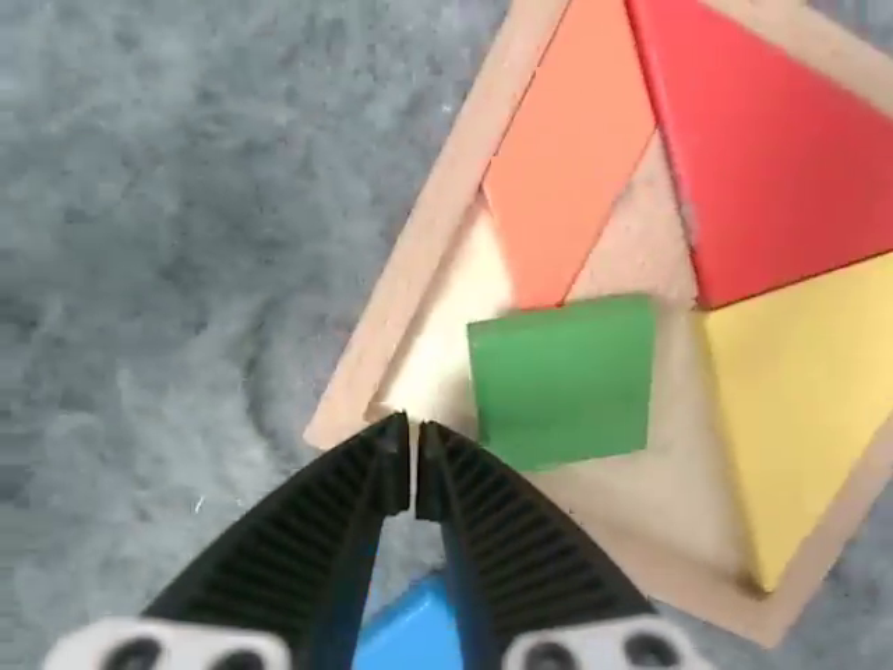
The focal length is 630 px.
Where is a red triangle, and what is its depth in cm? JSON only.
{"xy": [754, 140], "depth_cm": 12.9}
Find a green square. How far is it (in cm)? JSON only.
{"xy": [561, 378], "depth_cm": 13.5}
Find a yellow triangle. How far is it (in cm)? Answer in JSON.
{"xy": [809, 420], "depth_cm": 14.1}
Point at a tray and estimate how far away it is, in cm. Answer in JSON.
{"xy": [426, 257], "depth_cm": 13.2}
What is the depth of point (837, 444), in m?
0.142
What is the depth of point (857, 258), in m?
0.134
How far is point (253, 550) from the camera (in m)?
0.089
